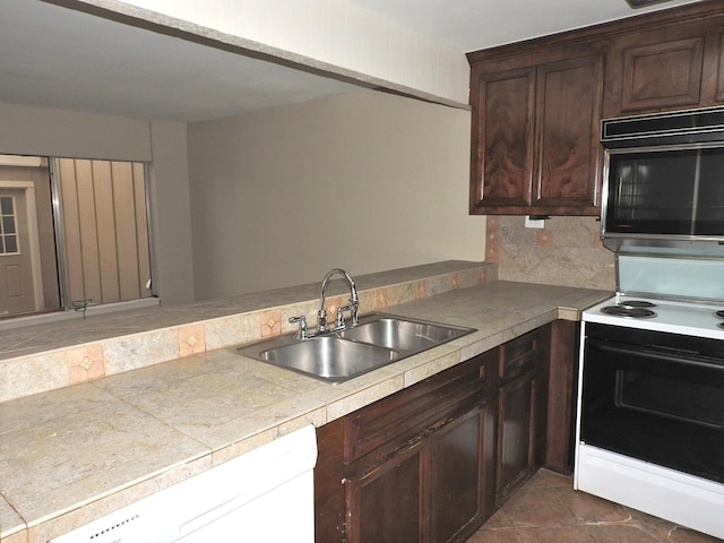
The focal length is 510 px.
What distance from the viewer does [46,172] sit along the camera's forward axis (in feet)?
15.6

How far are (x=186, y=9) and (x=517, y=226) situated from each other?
2.26m

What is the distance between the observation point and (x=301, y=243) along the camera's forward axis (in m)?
4.28

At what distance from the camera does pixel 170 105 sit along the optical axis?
4.30m

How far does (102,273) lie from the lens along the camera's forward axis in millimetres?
5168

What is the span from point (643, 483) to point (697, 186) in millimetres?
1320

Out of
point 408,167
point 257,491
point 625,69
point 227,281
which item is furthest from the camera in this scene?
point 227,281

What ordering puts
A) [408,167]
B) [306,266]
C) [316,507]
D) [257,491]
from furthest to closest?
[306,266], [408,167], [316,507], [257,491]

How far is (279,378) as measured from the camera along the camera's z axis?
1.53 meters

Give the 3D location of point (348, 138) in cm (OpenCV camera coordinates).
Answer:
(-10, -99, 381)

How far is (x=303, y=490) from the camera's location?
1.30 metres

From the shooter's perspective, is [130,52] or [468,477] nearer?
[468,477]

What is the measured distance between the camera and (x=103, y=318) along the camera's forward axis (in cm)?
186

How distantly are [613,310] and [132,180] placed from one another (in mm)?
4703

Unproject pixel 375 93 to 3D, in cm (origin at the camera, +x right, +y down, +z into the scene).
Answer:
(9, -126, 361)

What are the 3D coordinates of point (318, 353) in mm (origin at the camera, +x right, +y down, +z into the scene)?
(-170, 319, 1993)

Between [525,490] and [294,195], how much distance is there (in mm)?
2816

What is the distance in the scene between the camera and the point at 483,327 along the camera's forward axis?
6.95 ft

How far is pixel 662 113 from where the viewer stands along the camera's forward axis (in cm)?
228

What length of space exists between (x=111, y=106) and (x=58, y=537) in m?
4.26

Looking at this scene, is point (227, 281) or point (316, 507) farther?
point (227, 281)

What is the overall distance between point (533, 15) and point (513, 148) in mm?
712
